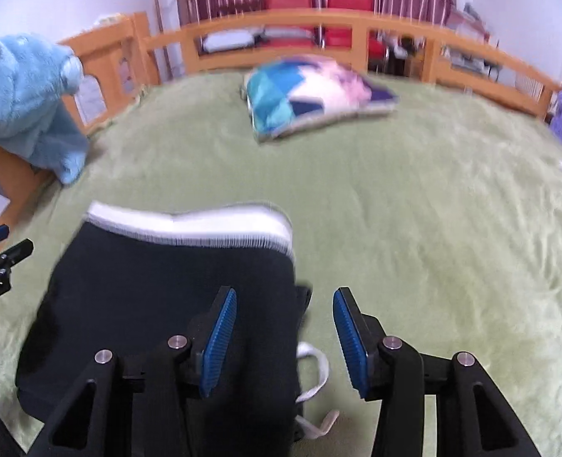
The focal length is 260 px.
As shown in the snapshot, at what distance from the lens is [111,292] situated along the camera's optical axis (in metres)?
0.214

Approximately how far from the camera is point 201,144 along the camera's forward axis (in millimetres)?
513

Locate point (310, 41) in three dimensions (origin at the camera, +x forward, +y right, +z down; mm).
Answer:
(1345, 188, -1218)

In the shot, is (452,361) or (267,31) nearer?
(452,361)

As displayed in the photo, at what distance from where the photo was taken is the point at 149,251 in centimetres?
24.5

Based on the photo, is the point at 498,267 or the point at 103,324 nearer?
the point at 103,324

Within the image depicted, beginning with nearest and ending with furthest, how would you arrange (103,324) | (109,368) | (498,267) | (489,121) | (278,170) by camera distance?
(109,368), (103,324), (498,267), (278,170), (489,121)

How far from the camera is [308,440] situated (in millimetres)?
169

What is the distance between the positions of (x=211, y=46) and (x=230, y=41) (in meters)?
0.134

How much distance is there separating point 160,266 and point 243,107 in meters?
0.544

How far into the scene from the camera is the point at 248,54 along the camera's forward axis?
31.17 inches

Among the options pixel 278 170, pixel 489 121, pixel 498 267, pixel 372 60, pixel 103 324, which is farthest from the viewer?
pixel 372 60

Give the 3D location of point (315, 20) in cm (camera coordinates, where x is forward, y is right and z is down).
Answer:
(65.4, 11.4, -70.5)

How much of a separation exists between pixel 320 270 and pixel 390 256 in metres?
0.091

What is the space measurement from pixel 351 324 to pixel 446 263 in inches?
10.57

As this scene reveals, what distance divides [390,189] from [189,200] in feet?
1.058

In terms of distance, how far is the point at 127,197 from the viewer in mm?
416

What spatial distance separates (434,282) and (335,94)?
42.7 centimetres

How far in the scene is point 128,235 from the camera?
26.3 cm

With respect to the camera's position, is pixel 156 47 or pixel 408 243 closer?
pixel 408 243

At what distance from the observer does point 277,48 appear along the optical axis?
0.763 m

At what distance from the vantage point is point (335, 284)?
27.8 cm

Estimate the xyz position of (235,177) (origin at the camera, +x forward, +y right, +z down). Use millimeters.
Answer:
(424, -77, -87)
